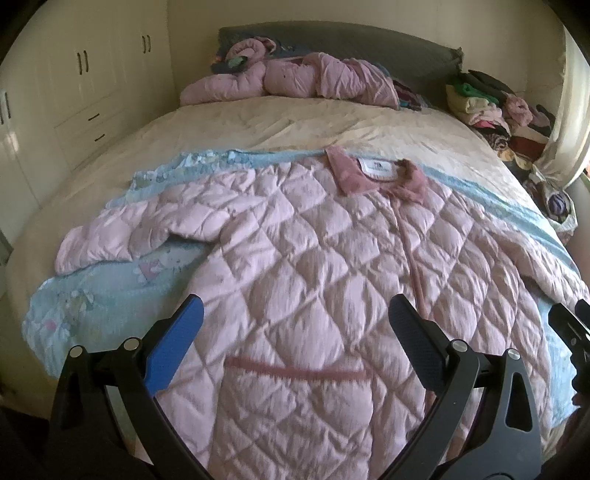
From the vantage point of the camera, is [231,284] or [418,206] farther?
[418,206]

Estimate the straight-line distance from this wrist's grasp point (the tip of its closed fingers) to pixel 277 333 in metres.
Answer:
0.11

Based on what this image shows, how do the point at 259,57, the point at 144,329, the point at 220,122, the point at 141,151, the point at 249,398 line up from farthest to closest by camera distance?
the point at 259,57 > the point at 220,122 > the point at 141,151 > the point at 144,329 > the point at 249,398

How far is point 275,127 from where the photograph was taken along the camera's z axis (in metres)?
0.75

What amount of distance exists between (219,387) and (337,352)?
0.12 meters

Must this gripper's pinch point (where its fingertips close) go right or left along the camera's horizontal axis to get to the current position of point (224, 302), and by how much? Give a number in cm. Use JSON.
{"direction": "left", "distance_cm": 7.8}

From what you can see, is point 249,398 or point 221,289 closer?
point 249,398

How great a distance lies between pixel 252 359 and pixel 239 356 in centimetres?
1.3

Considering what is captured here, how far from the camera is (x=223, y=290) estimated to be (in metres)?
0.25

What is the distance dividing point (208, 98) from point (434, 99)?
1732 millimetres

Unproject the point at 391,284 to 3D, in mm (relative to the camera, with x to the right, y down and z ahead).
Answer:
(122, 62, 263)

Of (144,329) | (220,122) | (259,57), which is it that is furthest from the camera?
(259,57)

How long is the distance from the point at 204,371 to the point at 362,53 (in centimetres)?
202.7

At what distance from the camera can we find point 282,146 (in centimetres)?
61.3

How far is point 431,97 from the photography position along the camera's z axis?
4.485ft

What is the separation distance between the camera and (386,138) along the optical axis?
2.278 ft

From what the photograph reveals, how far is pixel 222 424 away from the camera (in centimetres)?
14.4

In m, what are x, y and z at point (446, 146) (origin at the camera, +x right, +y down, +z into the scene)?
(0.617, -0.363, 0.724)

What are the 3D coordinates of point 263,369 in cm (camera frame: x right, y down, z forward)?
(-2.9, 12.4, 18.4)

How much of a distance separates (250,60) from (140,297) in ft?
4.85

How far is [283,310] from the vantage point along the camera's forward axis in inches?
9.22

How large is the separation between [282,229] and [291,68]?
3.921ft

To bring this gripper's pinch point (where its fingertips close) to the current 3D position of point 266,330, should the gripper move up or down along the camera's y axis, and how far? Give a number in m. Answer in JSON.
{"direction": "down", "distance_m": 0.062}

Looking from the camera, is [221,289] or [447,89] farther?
[447,89]

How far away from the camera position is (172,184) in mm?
461

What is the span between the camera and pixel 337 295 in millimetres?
250

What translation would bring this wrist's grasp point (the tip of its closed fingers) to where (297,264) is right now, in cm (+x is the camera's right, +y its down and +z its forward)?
(0.4, 0.2, 15.7)
